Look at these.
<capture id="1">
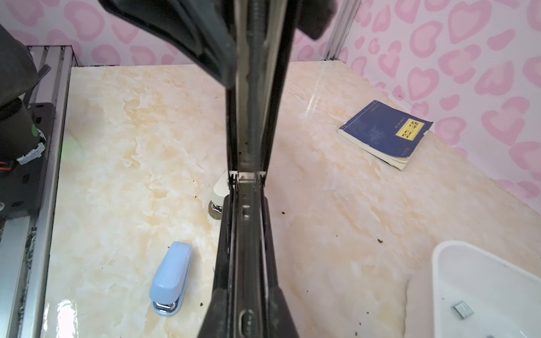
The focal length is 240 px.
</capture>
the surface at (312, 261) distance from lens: 29.7 cm
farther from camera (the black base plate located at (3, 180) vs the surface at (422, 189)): the surface at (422, 189)
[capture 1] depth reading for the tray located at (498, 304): 30.2 cm
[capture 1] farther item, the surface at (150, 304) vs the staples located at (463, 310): the staples located at (463, 310)
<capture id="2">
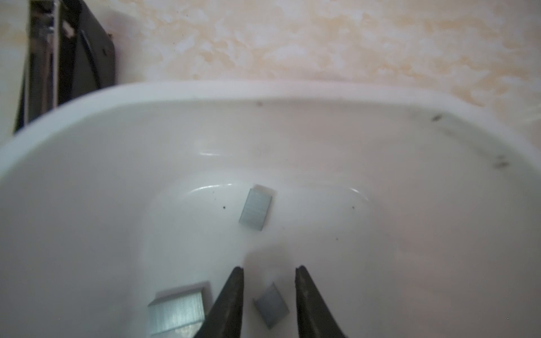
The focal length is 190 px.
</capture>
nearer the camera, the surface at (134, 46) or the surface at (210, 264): the surface at (210, 264)
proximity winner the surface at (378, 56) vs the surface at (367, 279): the surface at (367, 279)
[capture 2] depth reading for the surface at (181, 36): 12.6 cm
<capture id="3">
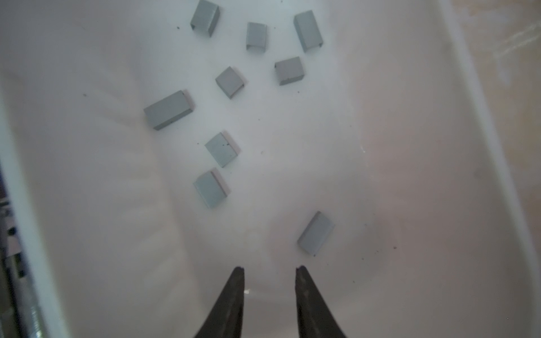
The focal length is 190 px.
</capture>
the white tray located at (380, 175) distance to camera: 13.3 cm
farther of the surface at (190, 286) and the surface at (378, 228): the surface at (378, 228)
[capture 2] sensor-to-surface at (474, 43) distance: 14.0 cm
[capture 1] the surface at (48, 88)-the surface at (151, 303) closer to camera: the surface at (151, 303)
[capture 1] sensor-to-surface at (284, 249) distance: 29.8 cm
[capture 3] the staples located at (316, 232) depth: 13.0 cm
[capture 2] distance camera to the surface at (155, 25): 12.6 cm
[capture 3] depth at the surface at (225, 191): 11.8 cm
